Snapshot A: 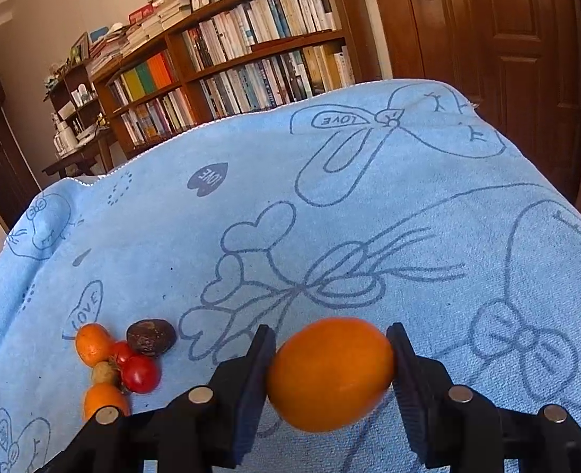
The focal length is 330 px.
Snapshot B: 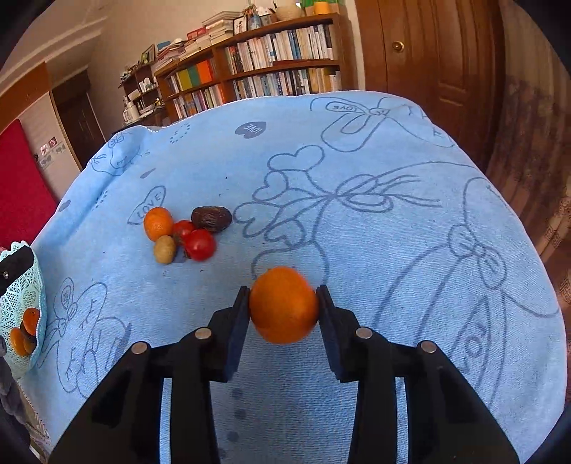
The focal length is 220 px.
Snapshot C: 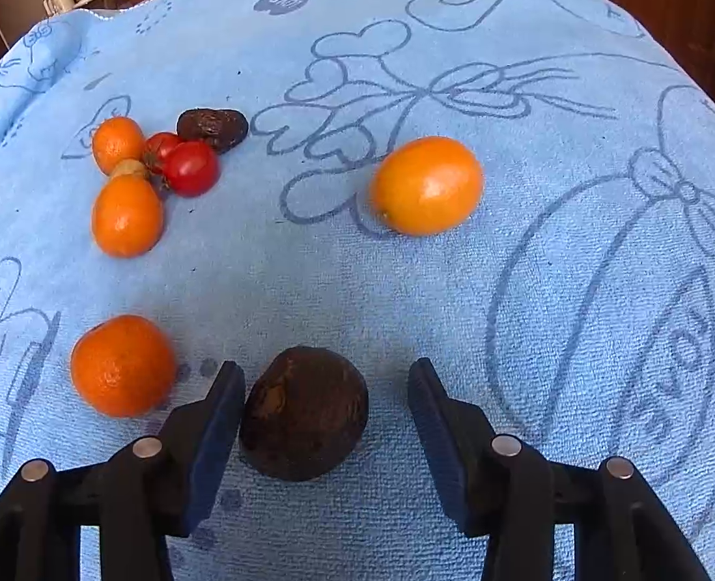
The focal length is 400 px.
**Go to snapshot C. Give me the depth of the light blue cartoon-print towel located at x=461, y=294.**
14.1 cm

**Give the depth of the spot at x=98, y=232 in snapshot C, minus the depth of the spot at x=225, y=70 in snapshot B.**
-97.2 cm

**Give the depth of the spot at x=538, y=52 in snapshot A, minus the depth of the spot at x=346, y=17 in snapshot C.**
49.4 cm

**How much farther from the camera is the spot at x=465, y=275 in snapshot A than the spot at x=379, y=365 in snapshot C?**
6.4 cm

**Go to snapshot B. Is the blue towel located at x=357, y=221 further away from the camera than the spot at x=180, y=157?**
no

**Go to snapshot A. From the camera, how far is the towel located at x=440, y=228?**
23.4 cm

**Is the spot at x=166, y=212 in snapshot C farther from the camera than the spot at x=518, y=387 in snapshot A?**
yes

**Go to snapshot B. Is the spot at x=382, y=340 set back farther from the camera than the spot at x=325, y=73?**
no

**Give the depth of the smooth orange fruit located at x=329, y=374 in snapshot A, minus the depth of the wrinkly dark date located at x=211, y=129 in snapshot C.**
-9.8 cm

